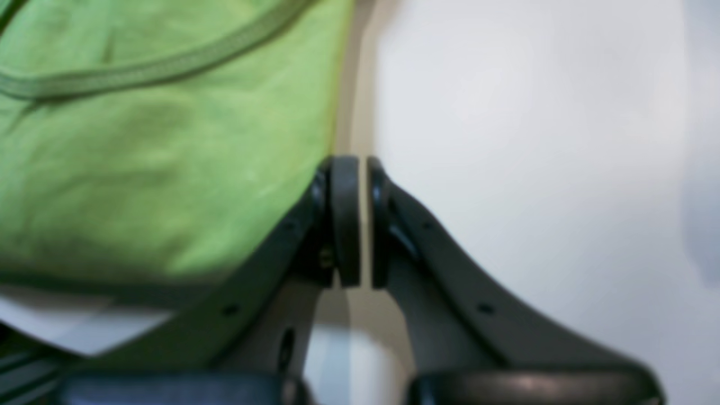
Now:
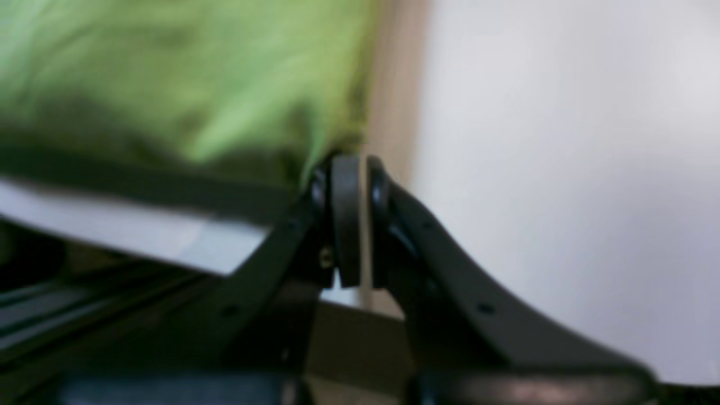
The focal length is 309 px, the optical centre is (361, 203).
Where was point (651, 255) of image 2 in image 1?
hidden
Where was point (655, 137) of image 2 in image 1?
[552, 236]
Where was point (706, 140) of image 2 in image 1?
[595, 237]
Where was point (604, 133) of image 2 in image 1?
[510, 233]
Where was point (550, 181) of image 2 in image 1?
hidden
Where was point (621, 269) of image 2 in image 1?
hidden
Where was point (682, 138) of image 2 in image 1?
[574, 236]
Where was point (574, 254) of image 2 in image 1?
hidden
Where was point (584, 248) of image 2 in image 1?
hidden
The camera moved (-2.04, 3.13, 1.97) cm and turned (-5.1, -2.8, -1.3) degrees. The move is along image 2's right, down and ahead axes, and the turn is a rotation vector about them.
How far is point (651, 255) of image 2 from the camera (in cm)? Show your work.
Same point in image 1: hidden, so can't triangulate
Depth ≈ 12.0 cm
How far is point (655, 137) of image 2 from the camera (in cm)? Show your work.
Same point in image 1: (552, 236)
Lens distortion: small
Without the rotation = (552, 236) rotated by (5.1, 2.8, 1.3) degrees = (572, 214)
Parallax in x = 572 − 655 = -83 px
Pixels from centre = 572 − 361 = 211 px
Depth = (focal length × move right − pixels from centre × move ahead) / parallax = (309 × (-2.04) − 211 × 1.97) / (-83) = (-630.36 − 415.67) / (-83) = -1046.03 / (-83) = 12.6 cm
